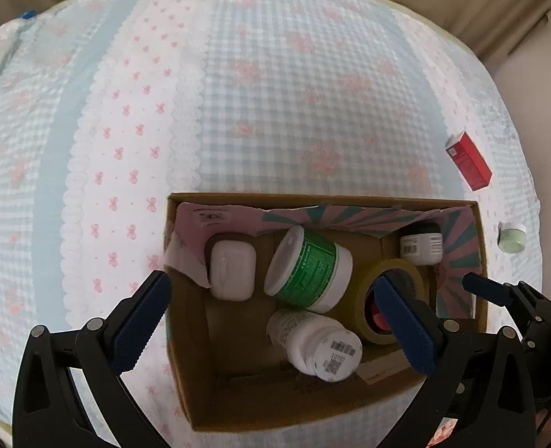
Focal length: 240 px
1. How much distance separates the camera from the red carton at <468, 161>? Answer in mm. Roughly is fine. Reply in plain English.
About 301 millimeters.
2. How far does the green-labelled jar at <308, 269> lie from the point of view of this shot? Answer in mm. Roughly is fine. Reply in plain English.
Its depth is about 179 millimeters.
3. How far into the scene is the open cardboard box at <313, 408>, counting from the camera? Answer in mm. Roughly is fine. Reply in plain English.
I'd estimate 143 millimeters.
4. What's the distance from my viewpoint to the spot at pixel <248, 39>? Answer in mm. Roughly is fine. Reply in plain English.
I'd say 278 millimeters.
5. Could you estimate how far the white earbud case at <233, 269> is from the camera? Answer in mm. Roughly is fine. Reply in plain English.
211 millimeters, roughly.
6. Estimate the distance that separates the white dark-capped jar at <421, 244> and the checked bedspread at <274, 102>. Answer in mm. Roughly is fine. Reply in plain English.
That's roughly 239 millimeters.
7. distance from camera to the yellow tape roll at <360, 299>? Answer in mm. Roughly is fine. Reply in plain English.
It's about 215 millimeters away.
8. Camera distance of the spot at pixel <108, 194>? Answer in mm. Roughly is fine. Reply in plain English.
214 millimeters, roughly.
